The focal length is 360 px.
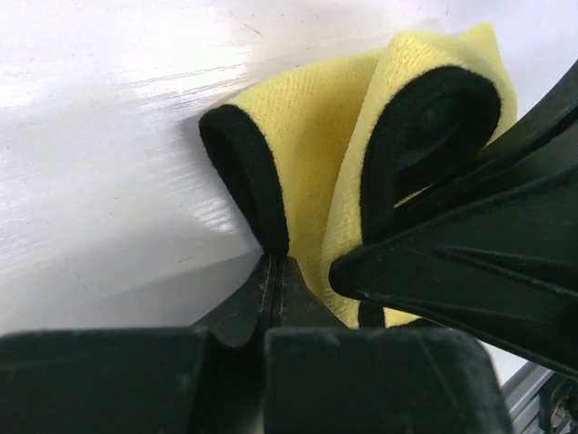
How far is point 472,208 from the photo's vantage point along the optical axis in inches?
3.75

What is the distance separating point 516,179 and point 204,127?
0.300 feet

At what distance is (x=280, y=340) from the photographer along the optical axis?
0.112 ft

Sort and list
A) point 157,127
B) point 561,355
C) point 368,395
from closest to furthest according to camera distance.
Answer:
1. point 368,395
2. point 561,355
3. point 157,127

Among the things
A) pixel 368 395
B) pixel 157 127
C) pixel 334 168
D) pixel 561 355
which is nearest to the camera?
pixel 368 395

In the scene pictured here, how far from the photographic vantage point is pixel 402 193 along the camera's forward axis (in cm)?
13.0

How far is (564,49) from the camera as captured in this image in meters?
0.244

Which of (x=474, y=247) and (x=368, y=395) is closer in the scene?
(x=368, y=395)

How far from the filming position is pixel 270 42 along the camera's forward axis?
5.25 inches

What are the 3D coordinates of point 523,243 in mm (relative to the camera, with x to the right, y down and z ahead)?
(61, 7, 92)

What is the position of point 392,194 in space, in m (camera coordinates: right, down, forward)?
(0.032, -0.007, 0.111)

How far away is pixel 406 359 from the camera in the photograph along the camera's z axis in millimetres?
32

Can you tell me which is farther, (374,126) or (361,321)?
(361,321)

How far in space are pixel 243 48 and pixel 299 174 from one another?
0.161 ft

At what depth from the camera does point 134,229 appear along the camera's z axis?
12.0 cm

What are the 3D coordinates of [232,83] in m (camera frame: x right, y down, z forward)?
(-0.020, -0.048, 0.129)

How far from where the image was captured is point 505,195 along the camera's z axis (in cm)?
8.9

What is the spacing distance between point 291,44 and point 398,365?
0.133 m

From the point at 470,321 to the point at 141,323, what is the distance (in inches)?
4.26

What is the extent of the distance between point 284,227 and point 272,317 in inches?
2.06

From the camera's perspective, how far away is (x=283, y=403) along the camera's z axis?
0.030 m

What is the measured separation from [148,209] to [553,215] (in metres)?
0.119
